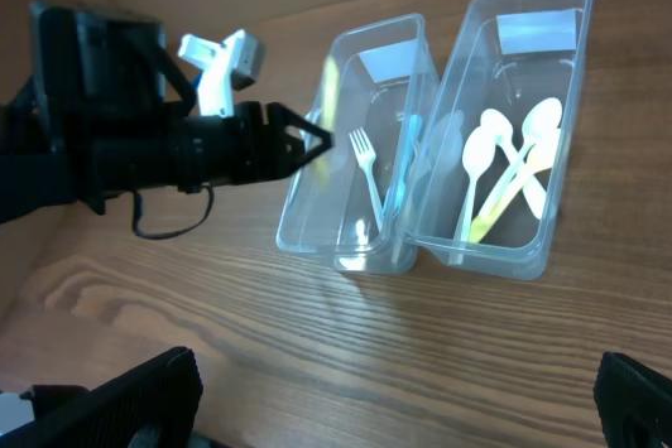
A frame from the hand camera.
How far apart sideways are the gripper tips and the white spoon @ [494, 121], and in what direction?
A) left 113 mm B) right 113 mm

B

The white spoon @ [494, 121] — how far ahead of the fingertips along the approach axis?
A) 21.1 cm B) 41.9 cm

B

